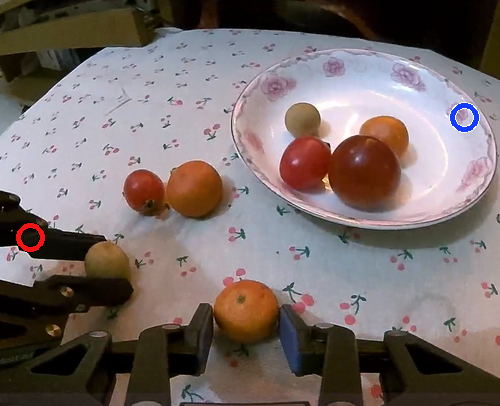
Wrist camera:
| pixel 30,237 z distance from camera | 15.2 cm |
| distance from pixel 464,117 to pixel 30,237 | 29.1 cm |
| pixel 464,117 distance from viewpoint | 20.1 cm |
